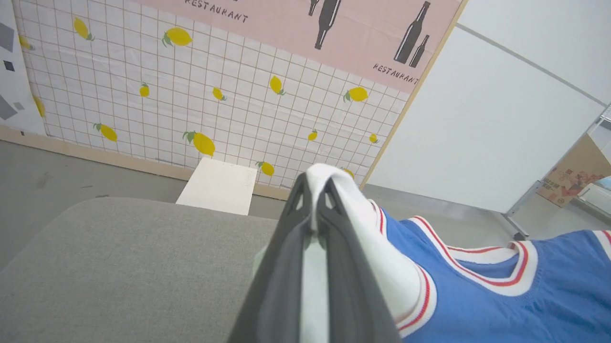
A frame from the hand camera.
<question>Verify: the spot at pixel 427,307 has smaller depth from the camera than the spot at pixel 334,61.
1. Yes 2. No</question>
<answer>1</answer>
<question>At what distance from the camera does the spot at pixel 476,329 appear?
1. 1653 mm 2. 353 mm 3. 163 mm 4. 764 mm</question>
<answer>3</answer>
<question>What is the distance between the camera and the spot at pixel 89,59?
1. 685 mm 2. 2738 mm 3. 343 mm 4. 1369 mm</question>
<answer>1</answer>
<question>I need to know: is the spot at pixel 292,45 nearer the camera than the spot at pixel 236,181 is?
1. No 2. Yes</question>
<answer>2</answer>
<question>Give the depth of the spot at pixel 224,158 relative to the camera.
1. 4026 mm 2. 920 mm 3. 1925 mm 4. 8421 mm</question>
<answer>2</answer>
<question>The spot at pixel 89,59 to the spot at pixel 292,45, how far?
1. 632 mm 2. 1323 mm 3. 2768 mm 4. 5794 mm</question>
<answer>1</answer>
